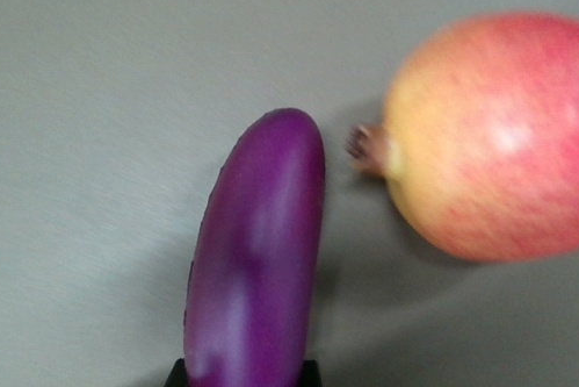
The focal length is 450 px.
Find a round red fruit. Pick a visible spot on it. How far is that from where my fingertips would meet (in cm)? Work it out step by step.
Where the fingertips would meet: at (245, 385), depth ≈ 16.4 cm
Round red fruit: at (513, 135), depth ≈ 11.7 cm
Ahead = object depth - fingertip depth = 11.7 - 16.4 = -4.7 cm
Right of the fingertips ≈ 7.3 cm
Down from the fingertips ≈ -8.3 cm
Total distance = √(ahead² + right² + down²) = √((-4.7)² + 7.3² + (-8.3)²) = 12.0 cm
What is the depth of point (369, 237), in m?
0.179
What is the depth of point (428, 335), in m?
0.178
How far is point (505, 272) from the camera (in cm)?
18.2
